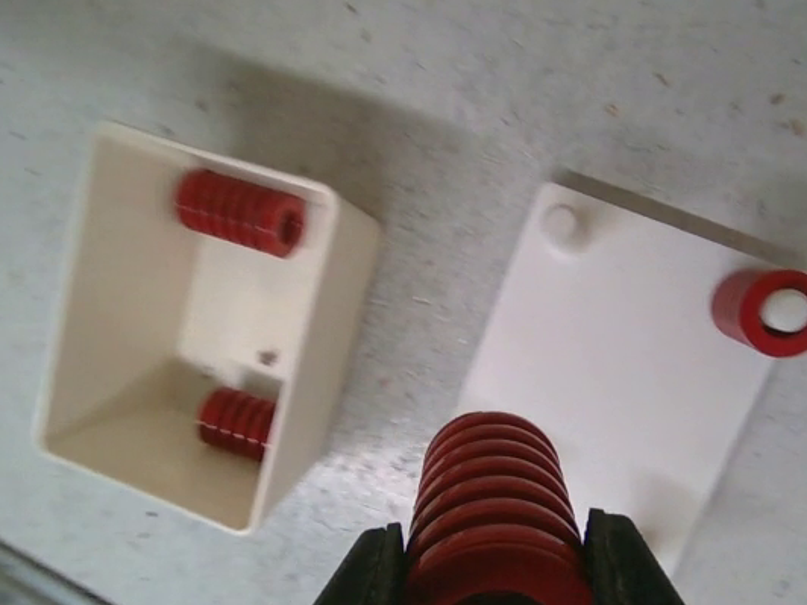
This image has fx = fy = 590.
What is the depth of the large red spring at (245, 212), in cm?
25.9
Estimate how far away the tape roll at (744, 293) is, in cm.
20.1
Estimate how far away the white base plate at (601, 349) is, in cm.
26.2
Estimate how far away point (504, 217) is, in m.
0.274
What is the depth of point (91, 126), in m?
0.303
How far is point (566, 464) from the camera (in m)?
0.267
